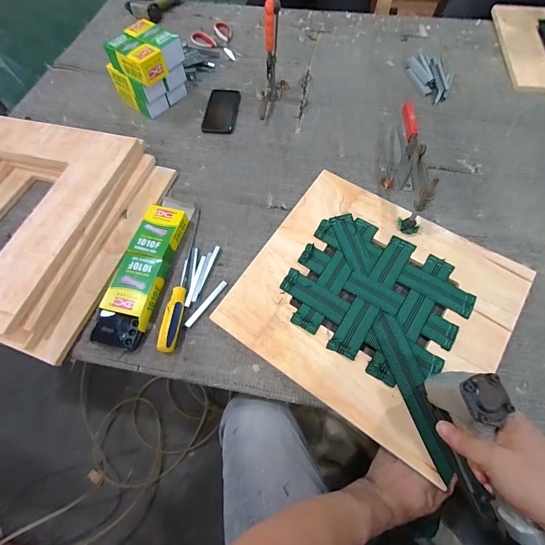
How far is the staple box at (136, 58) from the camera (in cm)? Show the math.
Edge pixels: (105, 43), (165, 77)
Actual size parallel to the image plane ~ 15.6 cm
Size in the image = sqrt((165 - 105)**2 + (77 - 43)**2) = 69 px
Focal length ~ 280 px
Depth = focal length * actual size / size in the image = 280 * 15.6 / 69 = 63.3 cm
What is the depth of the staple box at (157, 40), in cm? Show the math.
Edge pixels: (136, 22), (183, 61)
Actual size parallel to the image plane ~ 14.2 cm
Size in the image = sqrt((183 - 136)**2 + (61 - 22)**2) = 61 px
Depth = focal length * actual size / size in the image = 280 * 14.2 / 61 = 65.2 cm
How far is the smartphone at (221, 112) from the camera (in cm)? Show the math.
Edge pixels: (221, 89), (221, 134)
Actual size parallel to the image plane ~ 11.8 cm
Size in the image = 134 - 89 = 45 px
Depth = focal length * actual size / size in the image = 280 * 11.8 / 45 = 73.4 cm
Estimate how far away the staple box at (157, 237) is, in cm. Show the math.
Edge pixels: (171, 208), (148, 257)
Actual size parallel to the image plane ~ 10.6 cm
Size in the image = sqrt((171 - 148)**2 + (257 - 208)**2) = 54 px
Depth = focal length * actual size / size in the image = 280 * 10.6 / 54 = 55.0 cm
